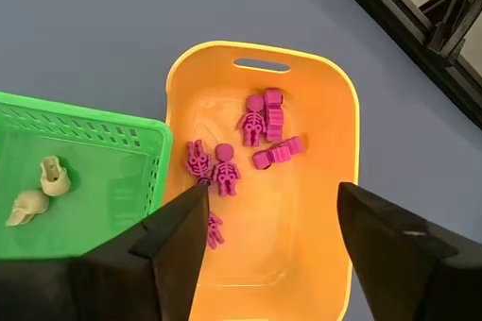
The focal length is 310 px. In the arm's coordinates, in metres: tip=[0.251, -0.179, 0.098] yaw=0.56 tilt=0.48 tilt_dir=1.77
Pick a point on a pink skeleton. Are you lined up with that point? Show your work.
Pink skeleton: at (225, 173)
Spot straight below the gripper: (235, 190)
Error right in the picture ≈ -0.007 m
Error up in the picture ≈ 0.011 m
Picture right, in the arm's axes = (cos(yaw), sin(yaw)) = (cos(0.56), sin(0.56)) = (0.847, 0.531)
Picture up, in the arm's axes = (-sin(yaw), cos(yaw)) = (-0.531, 0.847)
Move = error right × picture right + error up × picture up = -0.007 × (0.847, 0.531) + 0.011 × (-0.531, 0.847) = (-0.012, 0.006) m
Target = tip + move = (0.251, -0.179) + (-0.012, 0.006) = (0.239, -0.173) m
Length of the move = √((-0.012)² + 0.006²) = 0.013 m
Lined up (within 0.02 m)? 0.013 < 0.02, so yes
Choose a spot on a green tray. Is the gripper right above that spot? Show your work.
Green tray: at (7, 130)
Spot straight below the gripper: (235, 190)
Error right in the picture ≈ -0.134 m
Error up in the picture ≈ 0.035 m
Picture right, in the arm's axes = (cos(yaw), sin(yaw)) = (cos(0.56), sin(0.56)) = (0.847, 0.531)
Picture up, in the arm's axes = (-sin(yaw), cos(yaw)) = (-0.531, 0.847)
Move = error right × picture right + error up × picture up = -0.134 × (0.847, 0.531) + 0.035 × (-0.531, 0.847) = (-0.132, -0.042) m
Target = tip + move = (0.251, -0.179) + (-0.132, -0.042) = (0.119, -0.221) m
Length of the move = √((-0.132)² + (-0.042)²) = 0.139 m
Lined up (within 0.02 m)? 0.139 ≥ 0.02, so no
